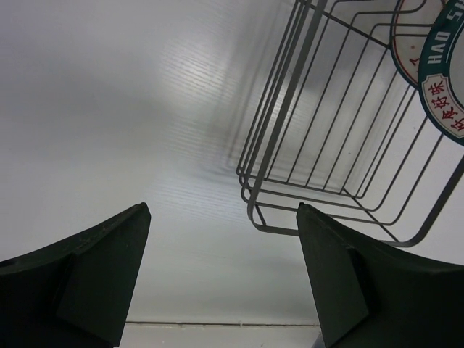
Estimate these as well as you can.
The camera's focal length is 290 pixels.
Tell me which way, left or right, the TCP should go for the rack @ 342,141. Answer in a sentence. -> Relative to my fingers, the rack @ 342,141 is on my right.
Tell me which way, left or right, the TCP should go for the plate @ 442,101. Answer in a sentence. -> Relative to my fingers, the plate @ 442,101 is on my right.
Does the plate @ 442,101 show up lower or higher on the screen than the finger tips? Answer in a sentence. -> The plate @ 442,101 is higher in the photo.
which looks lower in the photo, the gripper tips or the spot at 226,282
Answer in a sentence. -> The spot at 226,282 is lower in the photo.
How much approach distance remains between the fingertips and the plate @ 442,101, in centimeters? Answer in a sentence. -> Looking down the gripper's axis, the fingertips are behind the plate @ 442,101 by 14.6 centimeters.
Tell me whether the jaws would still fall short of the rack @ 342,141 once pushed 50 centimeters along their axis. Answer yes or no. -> no
